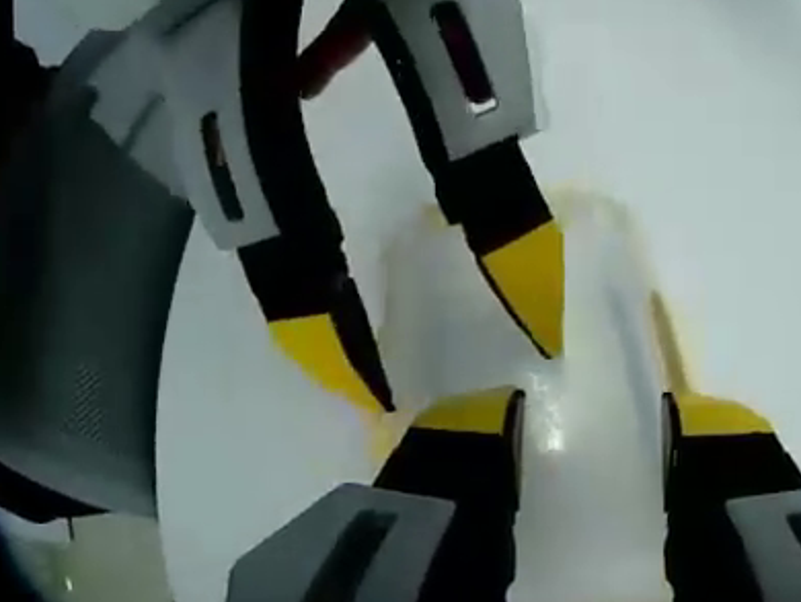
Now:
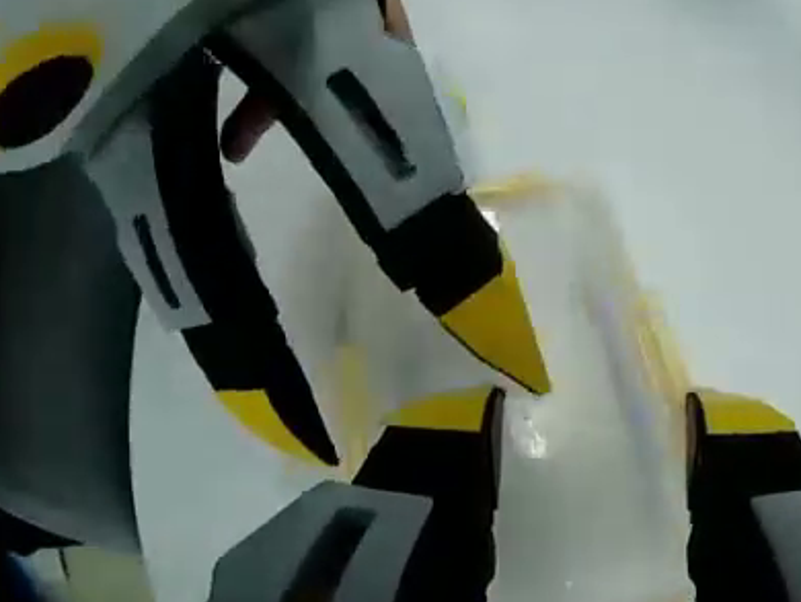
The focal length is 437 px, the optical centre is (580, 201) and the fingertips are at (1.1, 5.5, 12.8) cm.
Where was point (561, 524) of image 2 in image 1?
[571, 513]
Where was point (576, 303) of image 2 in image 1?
[599, 306]
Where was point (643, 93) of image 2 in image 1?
[675, 105]
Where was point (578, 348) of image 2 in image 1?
[598, 350]
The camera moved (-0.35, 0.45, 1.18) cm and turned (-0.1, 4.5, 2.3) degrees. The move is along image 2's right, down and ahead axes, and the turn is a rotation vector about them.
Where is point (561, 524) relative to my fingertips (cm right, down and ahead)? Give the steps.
In image 1: (571, 513)
Lens distortion: too large to triangulate
Depth by eye: about 15.8 cm
Right of the camera: about -0.8 cm
Down from the camera: about 14.6 cm
Offset = (right, down, depth) - fingertips = (-0.8, 14.6, 15.8) - (1.1, 5.5, 12.8) = (-1.9, 9.1, 3.0) cm
Between the fingers? no
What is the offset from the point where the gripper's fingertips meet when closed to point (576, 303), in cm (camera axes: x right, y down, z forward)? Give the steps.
In image 1: (599, 306)
Lens distortion: small
Without the rotation = (599, 306) rotated by (0.1, -4.5, -2.3) degrees = (569, 305)
Parallax in x = 569 - 576 = -7 px, too small to triangulate
Depth by eye: about 22.4 cm
Right of the camera = (x - centre x) * depth / focal length = (576 - 580) * 22.4 / 437 = -0.2 cm
Down from the camera = (y - centre y) * depth / focal length = (303 - 201) * 22.4 / 437 = 5.2 cm
Offset = (right, down, depth) - fingertips = (-0.2, 5.2, 22.4) - (1.1, 5.5, 12.8) = (-1.3, -0.3, 9.6) cm
Between the fingers? no
